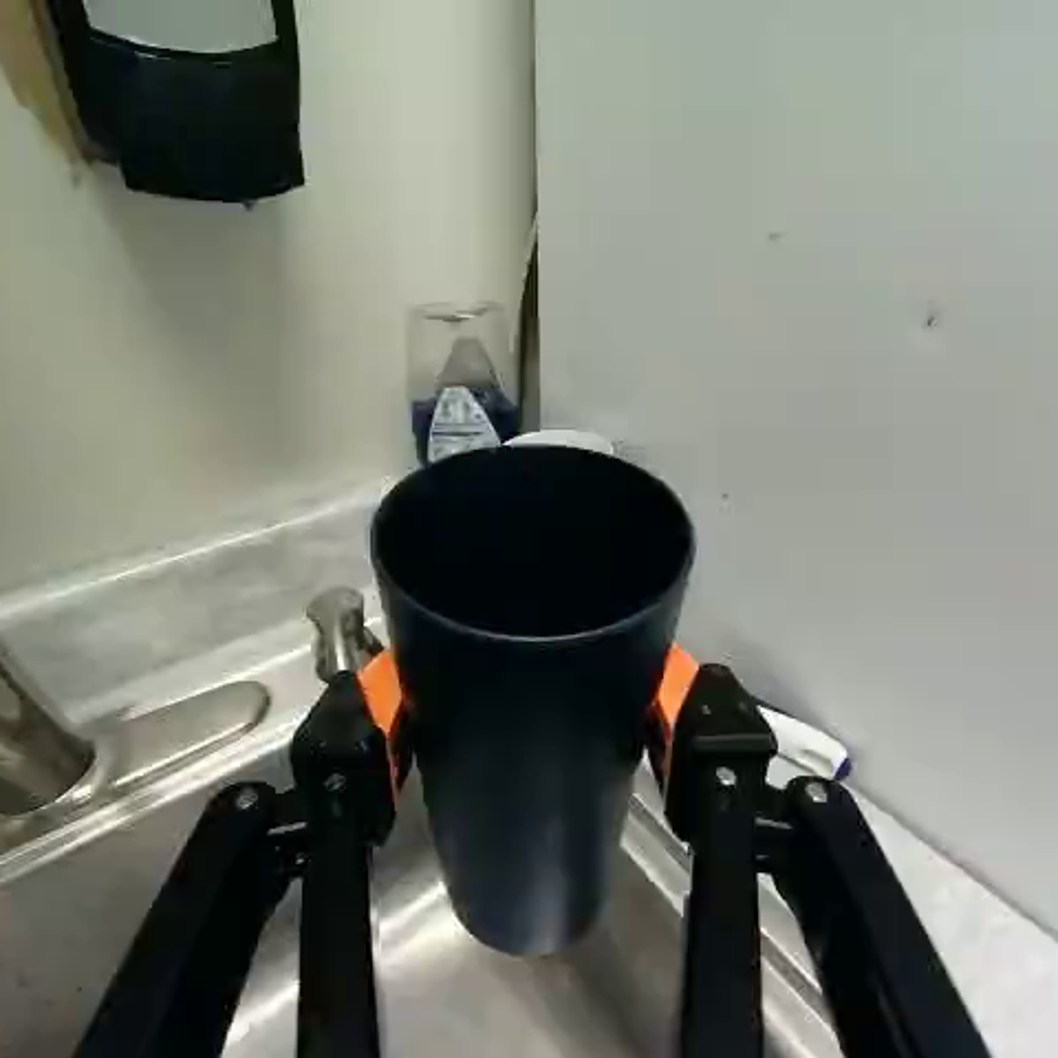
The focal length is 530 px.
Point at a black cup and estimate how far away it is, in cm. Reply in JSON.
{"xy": [532, 567], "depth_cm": 17.1}
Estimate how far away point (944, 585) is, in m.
0.244
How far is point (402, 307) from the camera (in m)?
0.426
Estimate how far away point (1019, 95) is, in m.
0.171
